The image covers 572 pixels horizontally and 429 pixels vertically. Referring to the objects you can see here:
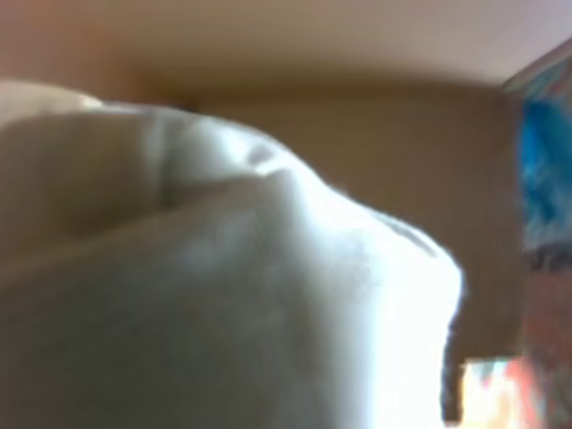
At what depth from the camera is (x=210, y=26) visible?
51.0 centimetres

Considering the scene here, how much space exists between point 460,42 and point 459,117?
0.434ft

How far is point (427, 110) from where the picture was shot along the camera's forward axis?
2.065ft

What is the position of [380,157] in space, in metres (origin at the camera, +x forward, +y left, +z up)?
(0.617, -0.146, 0.088)

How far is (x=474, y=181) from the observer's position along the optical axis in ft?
1.975

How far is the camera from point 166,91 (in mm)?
657

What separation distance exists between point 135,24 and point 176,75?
0.366 feet

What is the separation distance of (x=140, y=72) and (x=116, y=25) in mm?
77

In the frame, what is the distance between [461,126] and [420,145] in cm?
7.1

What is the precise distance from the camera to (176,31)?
1.709ft

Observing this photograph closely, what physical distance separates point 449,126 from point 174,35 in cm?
43.4

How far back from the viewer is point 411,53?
0.545 m

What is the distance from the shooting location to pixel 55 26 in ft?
1.228

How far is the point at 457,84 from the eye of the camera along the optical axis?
608 millimetres

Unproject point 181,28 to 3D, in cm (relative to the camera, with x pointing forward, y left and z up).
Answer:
(51.5, 14.2, 25.4)

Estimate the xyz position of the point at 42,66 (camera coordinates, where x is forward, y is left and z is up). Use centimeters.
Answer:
(35.4, 23.6, 14.4)

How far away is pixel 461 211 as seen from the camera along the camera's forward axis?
0.594m

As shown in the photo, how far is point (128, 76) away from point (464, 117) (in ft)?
1.667
